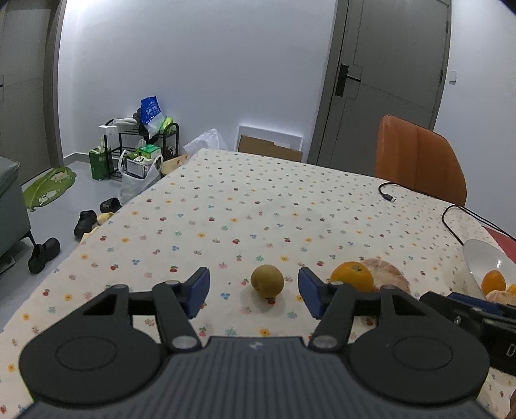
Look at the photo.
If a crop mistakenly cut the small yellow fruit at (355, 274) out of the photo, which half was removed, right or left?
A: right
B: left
A: right

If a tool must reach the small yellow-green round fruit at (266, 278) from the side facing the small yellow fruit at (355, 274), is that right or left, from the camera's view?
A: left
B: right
B: right

